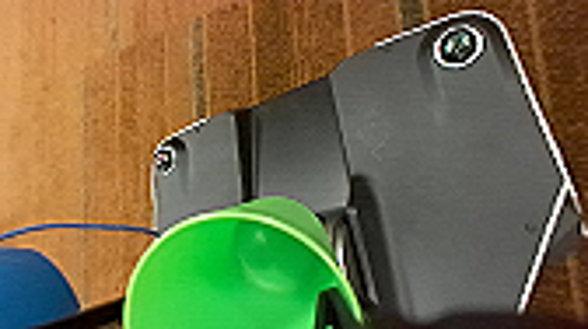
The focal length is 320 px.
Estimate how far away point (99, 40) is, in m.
1.245
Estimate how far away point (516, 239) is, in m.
0.349
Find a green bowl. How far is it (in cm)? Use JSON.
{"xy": [236, 271], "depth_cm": 18.1}
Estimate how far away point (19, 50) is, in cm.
155.8
